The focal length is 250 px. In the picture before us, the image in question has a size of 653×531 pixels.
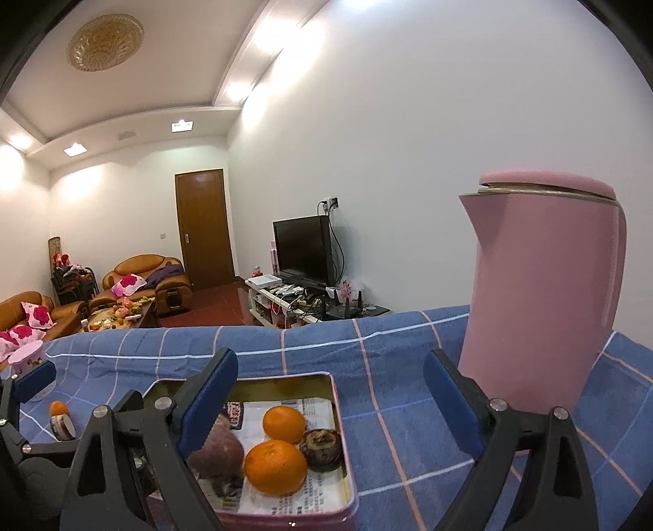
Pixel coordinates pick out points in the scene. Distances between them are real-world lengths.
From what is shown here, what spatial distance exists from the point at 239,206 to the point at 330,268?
2673 mm

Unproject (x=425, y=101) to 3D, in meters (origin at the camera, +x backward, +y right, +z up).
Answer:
(-0.870, 0.441, 0.824)

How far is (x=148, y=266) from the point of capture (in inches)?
120.93

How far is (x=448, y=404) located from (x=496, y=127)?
103.1 centimetres

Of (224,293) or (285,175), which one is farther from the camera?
(224,293)

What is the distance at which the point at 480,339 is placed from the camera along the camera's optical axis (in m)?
0.17

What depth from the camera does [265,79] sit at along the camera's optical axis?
2141 millimetres

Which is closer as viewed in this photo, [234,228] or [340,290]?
[340,290]

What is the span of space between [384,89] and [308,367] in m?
1.39

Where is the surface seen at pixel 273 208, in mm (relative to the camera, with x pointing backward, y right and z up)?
(-2502, -580, 759)

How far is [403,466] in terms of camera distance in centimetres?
15.6

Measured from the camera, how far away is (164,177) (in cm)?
332.7

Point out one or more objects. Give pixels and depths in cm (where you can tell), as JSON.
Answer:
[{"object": "pink kettle", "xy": [543, 286], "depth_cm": 11.1}, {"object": "cut dark fruit", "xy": [62, 426]}, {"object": "purplish round fruit", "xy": [216, 454], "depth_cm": 13.7}, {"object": "dark brown fruit", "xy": [323, 443], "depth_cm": 16.8}, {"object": "blue checked cloth", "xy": [392, 392], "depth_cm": 24.6}]

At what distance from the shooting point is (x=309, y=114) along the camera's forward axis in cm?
163.0

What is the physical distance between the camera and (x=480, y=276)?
16.9 centimetres

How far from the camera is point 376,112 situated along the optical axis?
1.13m

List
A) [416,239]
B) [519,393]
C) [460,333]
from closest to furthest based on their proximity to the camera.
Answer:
[519,393] → [460,333] → [416,239]

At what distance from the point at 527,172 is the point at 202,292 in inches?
173.31
